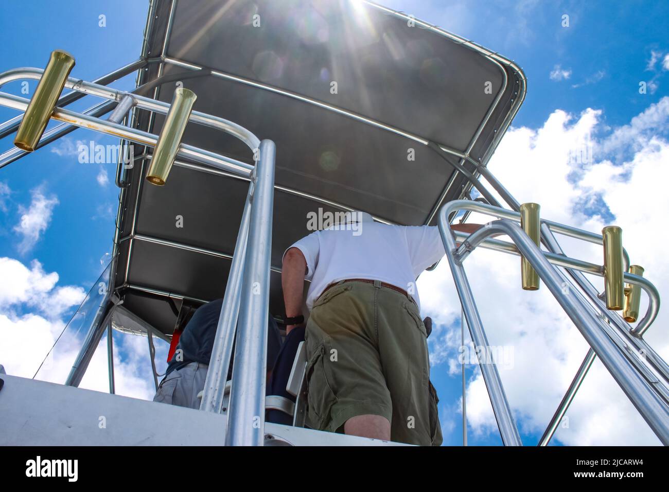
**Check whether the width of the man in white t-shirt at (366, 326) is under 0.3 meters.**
No.

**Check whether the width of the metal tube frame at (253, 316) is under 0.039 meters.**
No.

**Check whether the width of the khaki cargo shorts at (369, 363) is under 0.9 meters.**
Yes.

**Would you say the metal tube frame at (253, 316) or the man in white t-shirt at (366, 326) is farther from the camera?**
The man in white t-shirt.

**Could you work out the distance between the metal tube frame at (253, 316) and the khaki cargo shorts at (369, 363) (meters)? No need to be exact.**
1.1 meters.

